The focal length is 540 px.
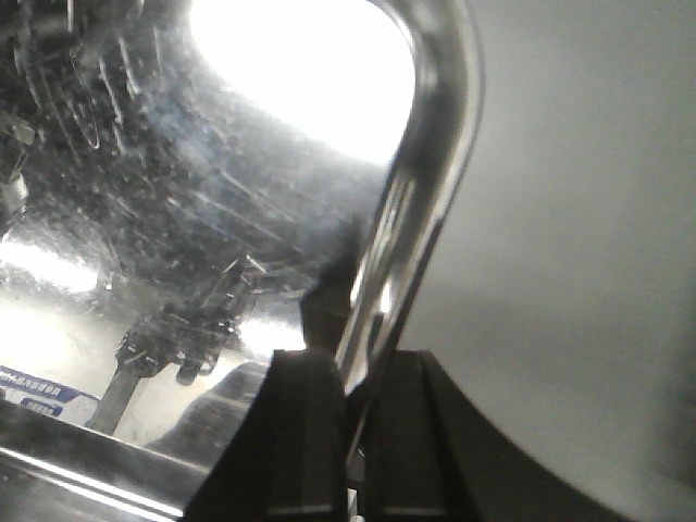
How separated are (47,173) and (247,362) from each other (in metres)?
0.087

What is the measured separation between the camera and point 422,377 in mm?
101

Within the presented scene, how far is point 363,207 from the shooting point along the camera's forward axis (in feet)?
0.530

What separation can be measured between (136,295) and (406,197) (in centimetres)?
9.4

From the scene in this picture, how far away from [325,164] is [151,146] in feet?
0.171

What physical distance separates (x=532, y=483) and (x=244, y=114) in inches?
4.81

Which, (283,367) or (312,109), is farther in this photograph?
(312,109)

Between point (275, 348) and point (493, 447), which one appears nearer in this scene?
point (493, 447)

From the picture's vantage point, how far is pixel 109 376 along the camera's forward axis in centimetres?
18.8

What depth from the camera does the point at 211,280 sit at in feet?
0.573

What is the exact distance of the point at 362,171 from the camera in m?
0.159

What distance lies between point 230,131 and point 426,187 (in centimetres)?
6.1

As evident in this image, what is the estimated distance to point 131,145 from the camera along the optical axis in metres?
0.161

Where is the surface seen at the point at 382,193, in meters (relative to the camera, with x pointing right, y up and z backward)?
(0.010, 0.015, -0.159)

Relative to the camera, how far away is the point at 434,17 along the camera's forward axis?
0.508 ft

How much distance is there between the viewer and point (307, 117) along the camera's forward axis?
155 millimetres

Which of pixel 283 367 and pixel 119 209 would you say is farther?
pixel 119 209

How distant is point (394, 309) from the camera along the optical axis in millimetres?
148

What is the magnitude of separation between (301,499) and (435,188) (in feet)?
0.406

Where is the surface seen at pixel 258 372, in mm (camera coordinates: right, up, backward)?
(-31, -45, -186)

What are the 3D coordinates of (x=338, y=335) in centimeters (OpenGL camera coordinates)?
(-0.3, -2.8, -16.4)
